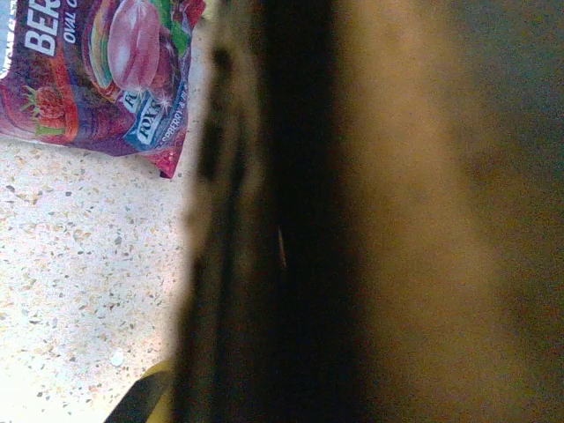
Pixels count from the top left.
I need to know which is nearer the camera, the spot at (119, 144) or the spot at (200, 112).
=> The spot at (119, 144).
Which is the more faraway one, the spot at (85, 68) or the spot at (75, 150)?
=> The spot at (75, 150).
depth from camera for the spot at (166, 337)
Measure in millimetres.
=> 233 millimetres.
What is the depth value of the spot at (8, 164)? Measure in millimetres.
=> 167 millimetres.
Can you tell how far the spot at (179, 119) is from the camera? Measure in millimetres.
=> 210 millimetres.
